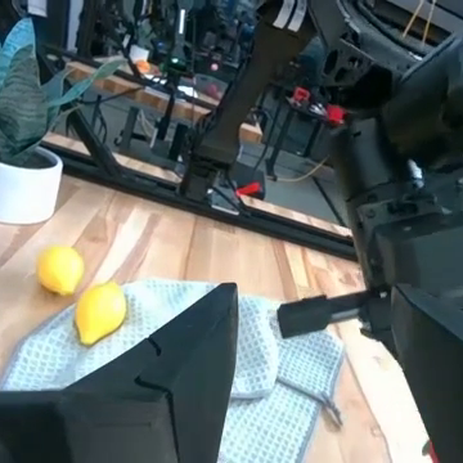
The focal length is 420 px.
Input: In the camera on the hand, the cloth at (x=286, y=373) is how much up or down from the gripper center line?
Output: 24.5 cm down
Input: Still short of the cloth at (x=286, y=373) after the jaws advance 50 cm straight ahead? True or false?
Output: false
Input: Looking at the image, how far left or right of the fingertips is the cloth at (x=286, y=373)?
Output: 1.1 cm left
